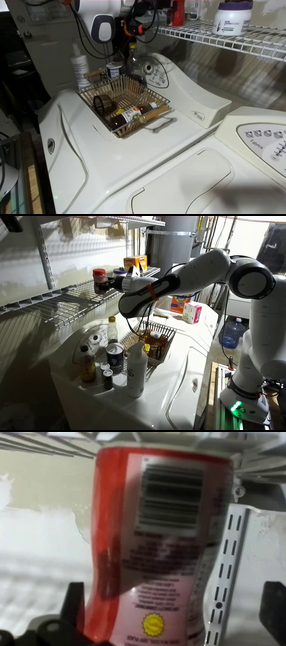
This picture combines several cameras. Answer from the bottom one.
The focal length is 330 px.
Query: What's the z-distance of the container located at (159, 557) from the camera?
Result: 15.2 cm
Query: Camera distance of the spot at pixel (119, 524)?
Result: 15.3 cm
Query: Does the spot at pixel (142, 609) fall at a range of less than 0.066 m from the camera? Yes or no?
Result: No
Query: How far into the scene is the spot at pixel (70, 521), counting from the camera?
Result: 46.3 cm
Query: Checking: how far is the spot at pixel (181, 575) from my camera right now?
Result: 15.6 cm
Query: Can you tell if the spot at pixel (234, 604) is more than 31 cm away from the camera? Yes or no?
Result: Yes
